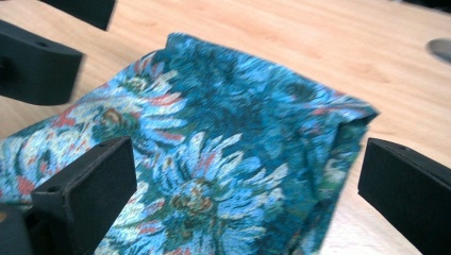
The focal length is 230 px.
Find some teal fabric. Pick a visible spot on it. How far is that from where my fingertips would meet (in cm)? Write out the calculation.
Where the fingertips would meet: at (243, 140), depth ≈ 11.2 cm
Teal fabric: at (246, 134), depth ≈ 16.9 cm
Forward = object depth - fingertip depth = 16.9 - 11.2 = 5.7 cm
Right of the fingertips ≈ 0.7 cm
Down from the fingertips ≈ -0.1 cm
Total distance = √(forward² + right² + down²) = √(5.7² + 0.7² + (-0.1)²) = 5.7 cm
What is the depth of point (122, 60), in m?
0.241
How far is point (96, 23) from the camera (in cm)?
16.0
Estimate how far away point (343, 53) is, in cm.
24.6
